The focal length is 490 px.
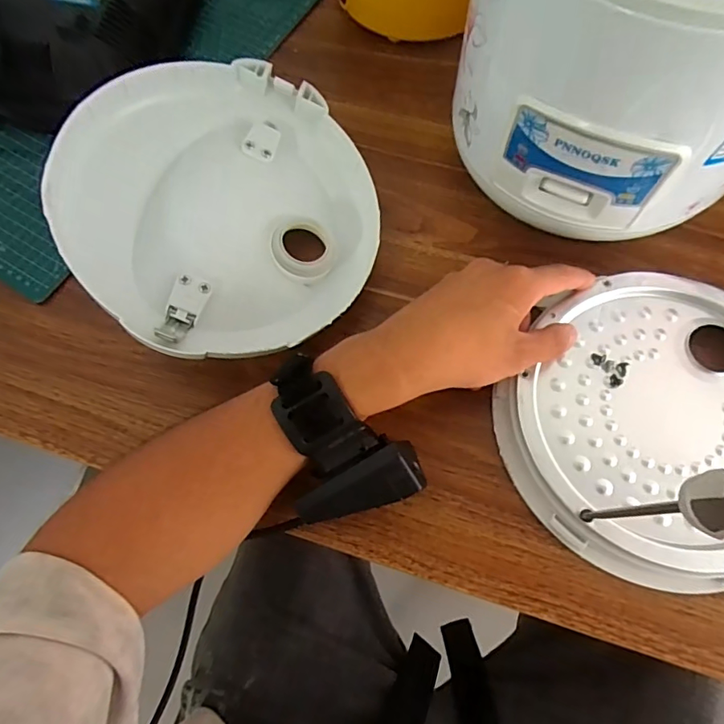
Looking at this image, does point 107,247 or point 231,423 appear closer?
point 231,423

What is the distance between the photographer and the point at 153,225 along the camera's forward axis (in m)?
0.33

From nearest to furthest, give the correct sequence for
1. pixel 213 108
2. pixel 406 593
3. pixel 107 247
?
pixel 107 247 < pixel 213 108 < pixel 406 593

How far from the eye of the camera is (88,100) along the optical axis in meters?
0.30

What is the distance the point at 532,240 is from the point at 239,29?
0.34 m

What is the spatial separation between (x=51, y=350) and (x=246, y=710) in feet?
1.06

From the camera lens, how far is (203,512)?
248mm

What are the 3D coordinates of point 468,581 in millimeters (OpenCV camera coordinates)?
(62, 128, 284)

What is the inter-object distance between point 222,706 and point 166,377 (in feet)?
0.93

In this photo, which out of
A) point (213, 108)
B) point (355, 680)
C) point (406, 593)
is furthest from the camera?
point (406, 593)

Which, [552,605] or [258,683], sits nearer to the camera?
[552,605]

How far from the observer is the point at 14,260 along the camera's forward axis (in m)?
0.36

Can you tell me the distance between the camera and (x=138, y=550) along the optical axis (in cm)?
24.4

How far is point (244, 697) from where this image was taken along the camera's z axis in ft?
1.31

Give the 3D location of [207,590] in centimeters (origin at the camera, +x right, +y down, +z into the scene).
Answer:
(-15.8, 23.3, 49.3)

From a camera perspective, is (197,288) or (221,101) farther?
(221,101)

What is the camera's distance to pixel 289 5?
464mm

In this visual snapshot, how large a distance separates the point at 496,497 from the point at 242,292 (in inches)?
8.32

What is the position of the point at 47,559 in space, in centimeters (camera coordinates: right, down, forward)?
(-15.9, 10.0, 24.3)

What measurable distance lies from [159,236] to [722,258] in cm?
40.1

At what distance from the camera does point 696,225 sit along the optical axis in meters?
0.37

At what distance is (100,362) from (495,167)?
0.988ft

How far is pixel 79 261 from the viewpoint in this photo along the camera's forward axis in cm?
28.6
